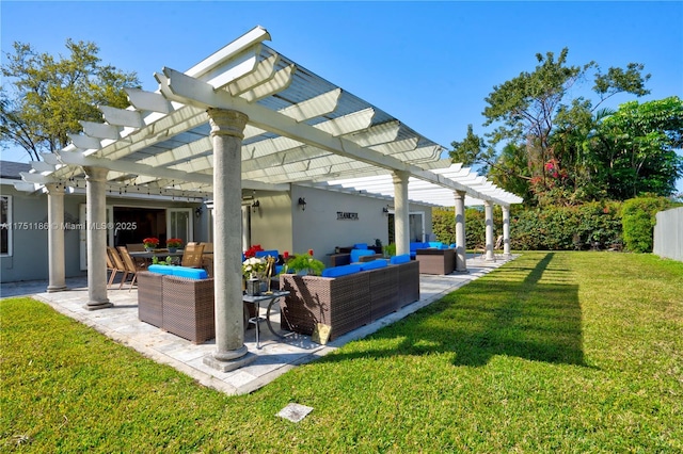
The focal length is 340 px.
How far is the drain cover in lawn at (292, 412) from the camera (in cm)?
278.0
